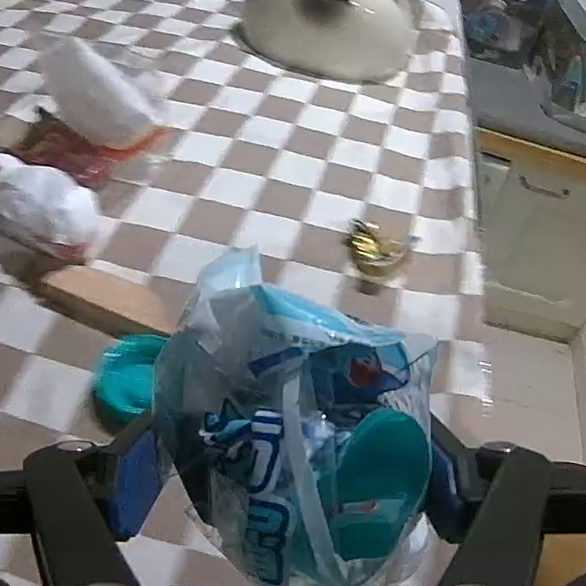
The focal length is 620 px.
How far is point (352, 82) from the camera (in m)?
0.584
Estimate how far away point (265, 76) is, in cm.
56.3
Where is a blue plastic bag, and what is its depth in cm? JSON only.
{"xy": [291, 409], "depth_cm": 11.3}
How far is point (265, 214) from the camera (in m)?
0.428
